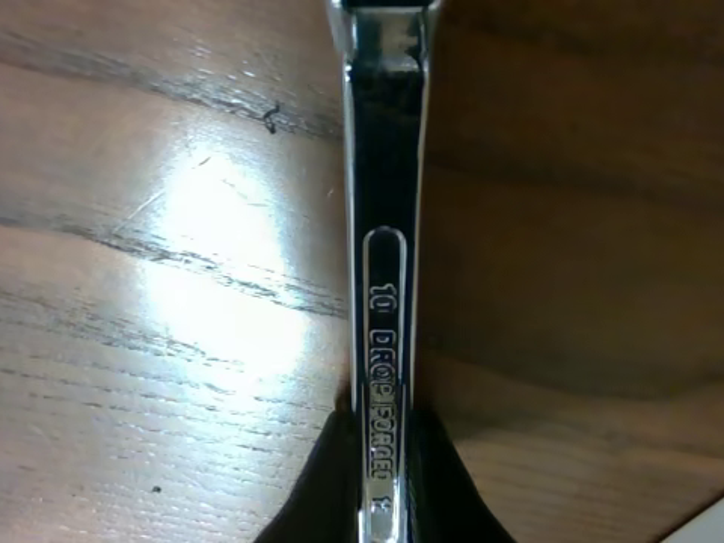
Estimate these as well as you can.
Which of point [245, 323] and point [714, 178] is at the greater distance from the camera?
The more distant is point [245, 323].
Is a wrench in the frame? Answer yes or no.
yes
